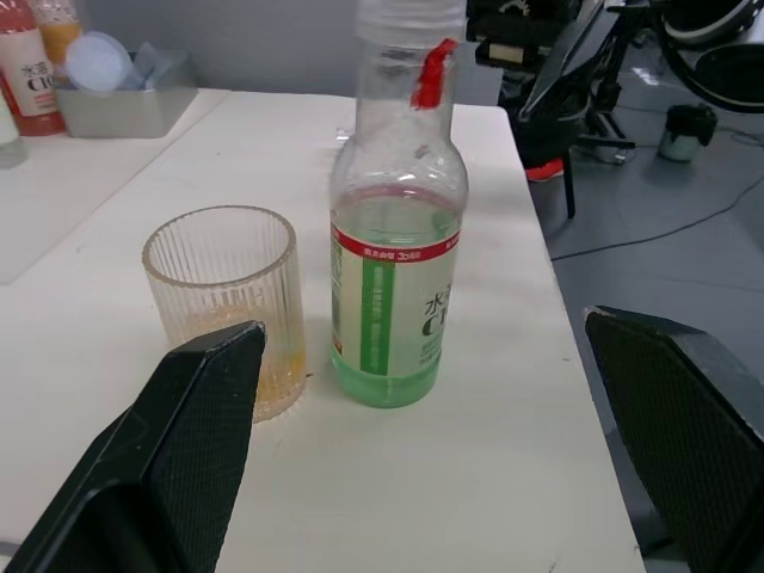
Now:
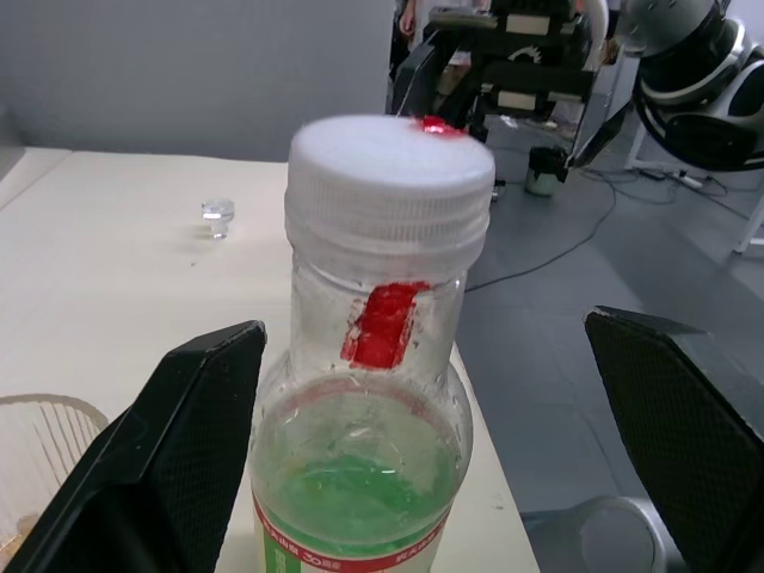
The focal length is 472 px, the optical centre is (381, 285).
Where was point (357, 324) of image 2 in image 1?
moved
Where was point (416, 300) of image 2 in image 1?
moved
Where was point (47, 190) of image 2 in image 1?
[216, 119]
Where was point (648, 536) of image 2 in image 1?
hidden
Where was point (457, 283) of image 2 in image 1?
moved
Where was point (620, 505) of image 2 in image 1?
hidden
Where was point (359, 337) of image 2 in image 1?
moved
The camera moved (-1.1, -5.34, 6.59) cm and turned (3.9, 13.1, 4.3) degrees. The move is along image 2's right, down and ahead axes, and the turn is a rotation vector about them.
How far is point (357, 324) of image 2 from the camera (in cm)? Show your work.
In image 1: it moved, so can't triangulate
Estimated depth ≈ 8.8 cm
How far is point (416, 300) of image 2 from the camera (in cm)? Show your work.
In image 1: it moved, so can't triangulate
Estimated depth ≈ 8.2 cm
